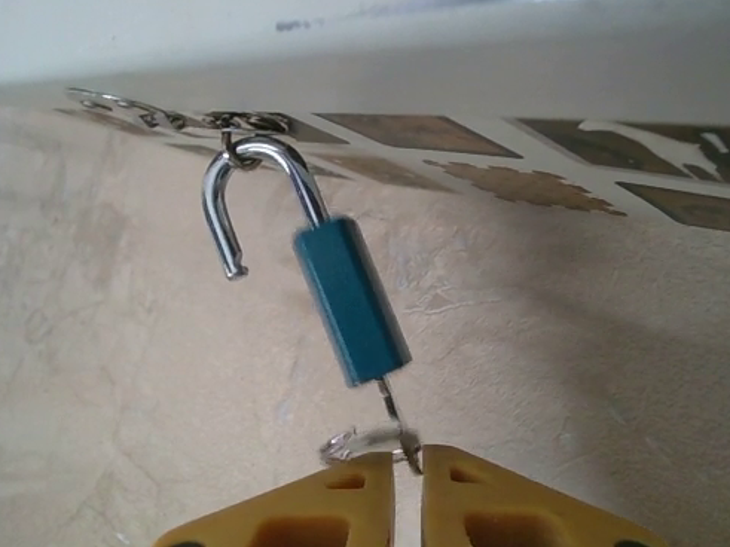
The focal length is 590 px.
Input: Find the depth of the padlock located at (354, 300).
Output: approximately 0.085 m
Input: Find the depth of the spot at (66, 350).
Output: approximately 0.309 m
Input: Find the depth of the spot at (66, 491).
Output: approximately 0.280 m
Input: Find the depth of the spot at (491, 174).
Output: approximately 0.097 m
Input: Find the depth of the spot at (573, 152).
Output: approximately 0.068 m
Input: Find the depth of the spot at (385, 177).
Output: approximately 0.139 m
